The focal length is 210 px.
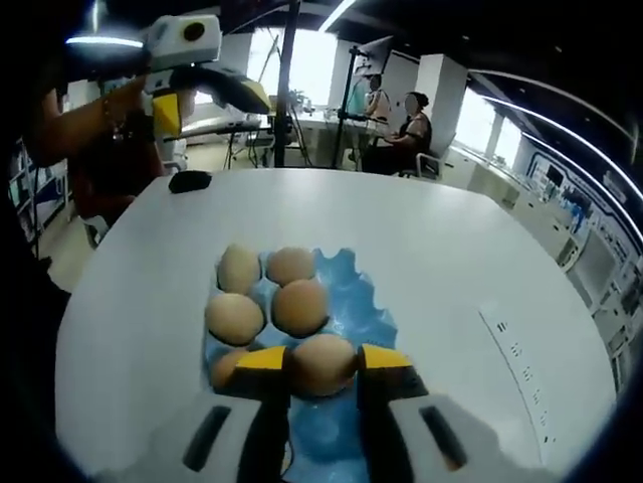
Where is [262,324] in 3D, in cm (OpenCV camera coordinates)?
(-4.5, 5.6, 14.2)

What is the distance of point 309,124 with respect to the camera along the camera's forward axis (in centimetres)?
174.7

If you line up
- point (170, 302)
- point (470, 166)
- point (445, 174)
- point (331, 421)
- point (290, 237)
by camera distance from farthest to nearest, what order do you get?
point (445, 174) > point (470, 166) > point (290, 237) > point (170, 302) > point (331, 421)

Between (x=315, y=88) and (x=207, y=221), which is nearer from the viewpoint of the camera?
(x=207, y=221)

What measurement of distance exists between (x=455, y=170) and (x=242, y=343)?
325.0cm

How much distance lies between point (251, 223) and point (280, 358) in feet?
0.772

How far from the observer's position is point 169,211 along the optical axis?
0.289 m

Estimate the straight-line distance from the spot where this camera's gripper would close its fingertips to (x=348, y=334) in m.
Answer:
0.024

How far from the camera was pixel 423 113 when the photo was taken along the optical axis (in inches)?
58.78

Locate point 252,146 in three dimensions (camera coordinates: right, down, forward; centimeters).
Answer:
(-68.3, -96.1, 175.8)

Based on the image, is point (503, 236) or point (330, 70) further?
point (330, 70)

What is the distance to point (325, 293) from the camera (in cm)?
15.4

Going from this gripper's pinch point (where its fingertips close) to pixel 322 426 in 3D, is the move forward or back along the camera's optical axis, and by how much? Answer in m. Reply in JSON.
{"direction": "back", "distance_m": 0.031}

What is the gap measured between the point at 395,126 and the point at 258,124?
183.0 centimetres

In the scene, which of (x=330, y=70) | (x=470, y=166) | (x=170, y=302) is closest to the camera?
(x=170, y=302)

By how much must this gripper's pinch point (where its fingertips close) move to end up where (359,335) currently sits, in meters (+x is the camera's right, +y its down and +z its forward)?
(0.016, 0.014, 0.028)

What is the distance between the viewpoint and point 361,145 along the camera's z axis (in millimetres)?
1826

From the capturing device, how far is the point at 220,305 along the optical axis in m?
0.127

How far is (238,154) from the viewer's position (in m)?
2.835

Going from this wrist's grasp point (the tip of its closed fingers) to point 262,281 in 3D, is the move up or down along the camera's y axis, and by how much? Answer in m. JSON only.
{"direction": "up", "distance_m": 0.027}

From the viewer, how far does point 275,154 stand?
2.143ft

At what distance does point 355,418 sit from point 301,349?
6.0cm

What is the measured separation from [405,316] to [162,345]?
0.241 m

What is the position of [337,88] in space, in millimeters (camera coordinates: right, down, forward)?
(237, -3062, 3203)

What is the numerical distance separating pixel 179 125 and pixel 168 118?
1.0cm

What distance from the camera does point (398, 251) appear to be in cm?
28.9

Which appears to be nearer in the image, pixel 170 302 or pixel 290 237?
pixel 170 302
